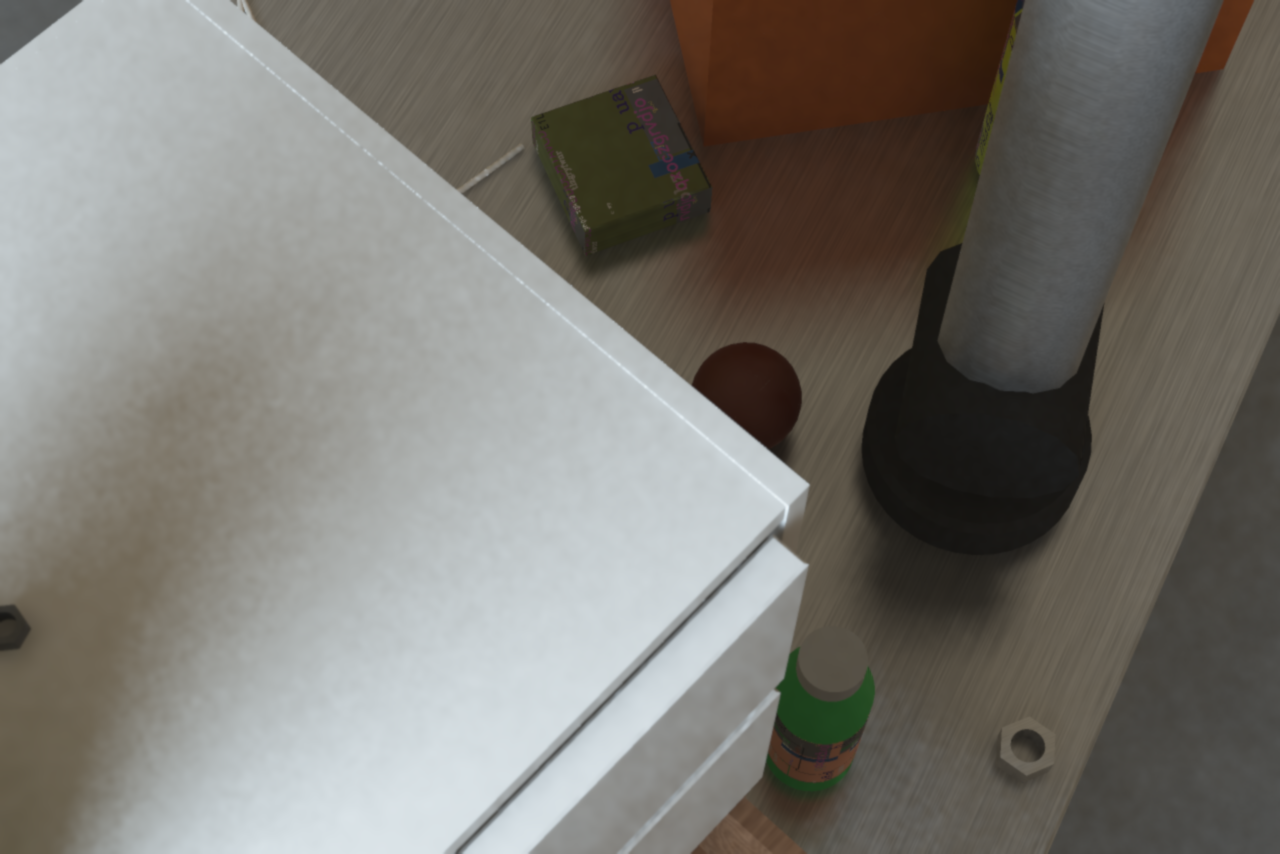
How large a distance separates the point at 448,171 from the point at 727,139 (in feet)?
0.508

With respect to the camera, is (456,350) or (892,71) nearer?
(456,350)

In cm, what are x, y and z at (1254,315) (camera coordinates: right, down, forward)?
(32.8, -6.0, 113.3)

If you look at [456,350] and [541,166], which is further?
[541,166]

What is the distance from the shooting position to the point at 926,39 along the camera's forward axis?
112.0cm

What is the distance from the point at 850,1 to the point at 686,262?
0.542 ft

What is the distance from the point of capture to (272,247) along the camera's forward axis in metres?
0.554

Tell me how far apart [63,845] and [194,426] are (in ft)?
0.355

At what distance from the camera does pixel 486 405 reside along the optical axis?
0.535 meters

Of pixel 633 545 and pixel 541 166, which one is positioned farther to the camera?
pixel 541 166

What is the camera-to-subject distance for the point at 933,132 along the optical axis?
1181 mm

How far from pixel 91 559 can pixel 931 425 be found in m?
0.529

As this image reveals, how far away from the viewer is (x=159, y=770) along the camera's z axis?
494 mm

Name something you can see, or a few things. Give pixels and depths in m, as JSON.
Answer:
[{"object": "bottle", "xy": [821, 710], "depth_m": 0.926}]

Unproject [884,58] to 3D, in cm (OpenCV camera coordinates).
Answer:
(13.0, -19.6, 112.9)

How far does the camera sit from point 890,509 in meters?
1.070

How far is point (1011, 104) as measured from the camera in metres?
0.792

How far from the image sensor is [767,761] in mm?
1021
